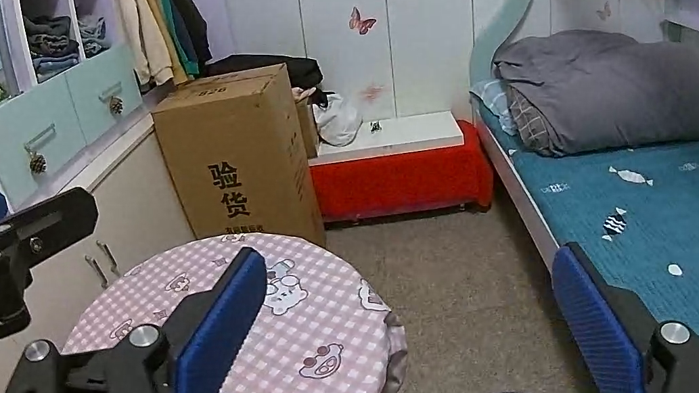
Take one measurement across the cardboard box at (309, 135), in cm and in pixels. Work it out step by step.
True size ~ 24.5 cm
Endpoints: (301, 100), (315, 157)
Size in pixels = sqrt((315 - 301)**2 + (157 - 100)**2) = 59 px
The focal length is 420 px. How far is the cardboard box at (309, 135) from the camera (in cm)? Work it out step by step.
Depth = focal length * true size / size in pixels = 420 * 24.5 / 59 = 174.4 cm
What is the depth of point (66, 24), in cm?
91.6
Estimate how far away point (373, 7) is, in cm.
183.9
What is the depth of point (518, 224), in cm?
179.7
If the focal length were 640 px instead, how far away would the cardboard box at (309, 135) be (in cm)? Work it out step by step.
Depth = focal length * true size / size in pixels = 640 * 24.5 / 59 = 265.8 cm
